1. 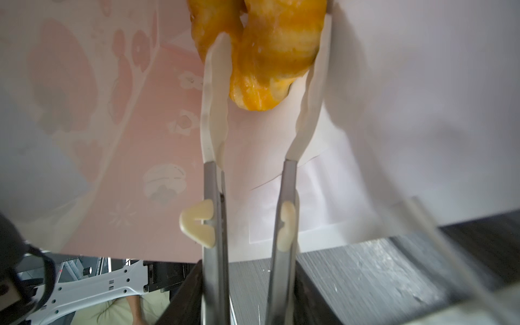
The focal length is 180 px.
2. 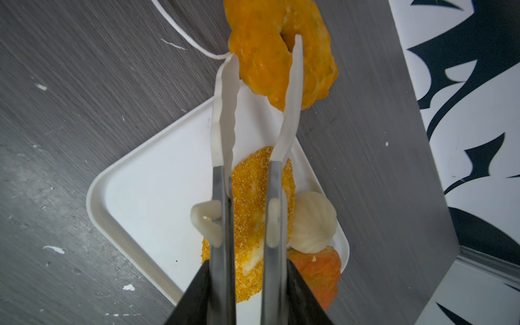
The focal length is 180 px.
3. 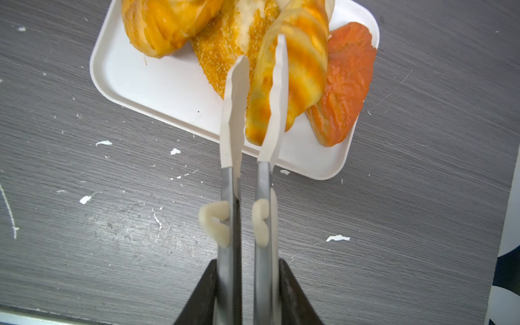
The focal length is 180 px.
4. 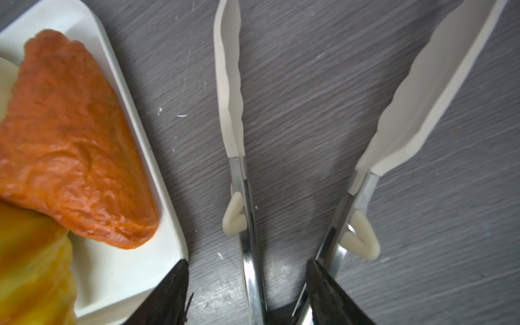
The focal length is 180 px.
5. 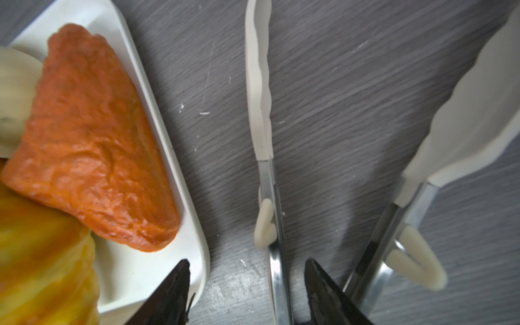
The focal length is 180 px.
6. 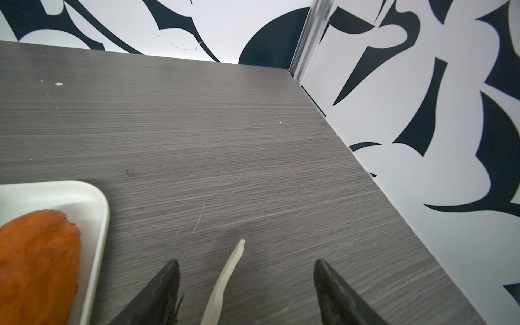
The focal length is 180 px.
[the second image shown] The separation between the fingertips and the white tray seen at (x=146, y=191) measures 14.2 cm.
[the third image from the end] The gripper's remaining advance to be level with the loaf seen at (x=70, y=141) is 3.1 cm.
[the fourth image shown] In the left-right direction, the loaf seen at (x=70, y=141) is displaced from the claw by 9.3 cm left.
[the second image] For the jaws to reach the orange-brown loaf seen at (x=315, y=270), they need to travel 9.3 cm right, 14.5 cm down and 9.7 cm forward.
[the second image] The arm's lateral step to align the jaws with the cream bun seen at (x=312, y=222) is 8.0 cm right.
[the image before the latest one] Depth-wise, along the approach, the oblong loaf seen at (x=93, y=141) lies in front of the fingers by 2.7 cm.
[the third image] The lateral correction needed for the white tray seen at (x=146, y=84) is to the left.
